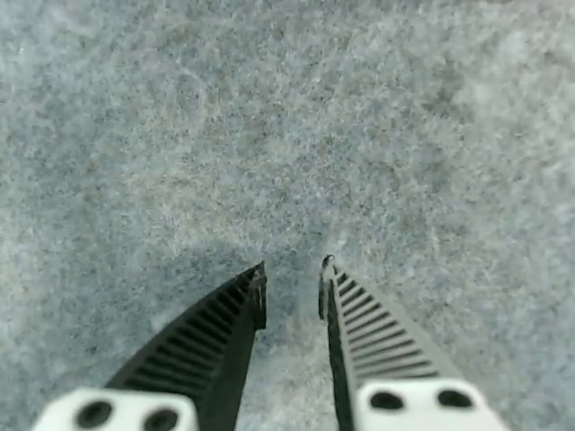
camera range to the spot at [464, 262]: 0.125m
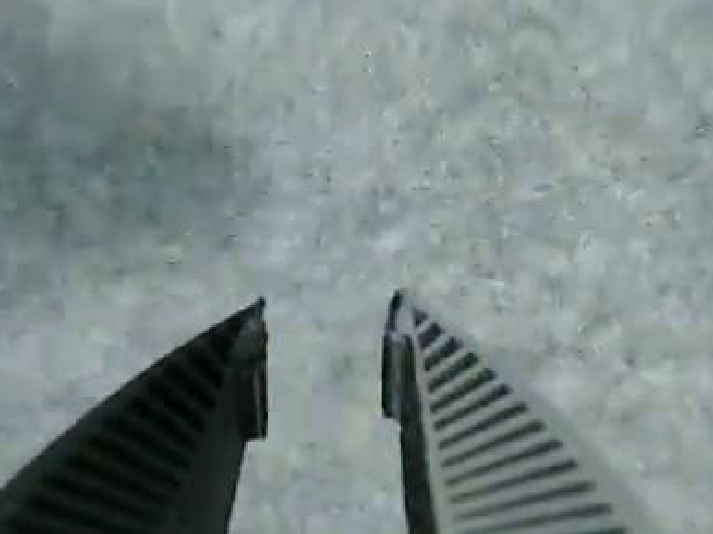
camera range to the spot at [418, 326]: 0.123m
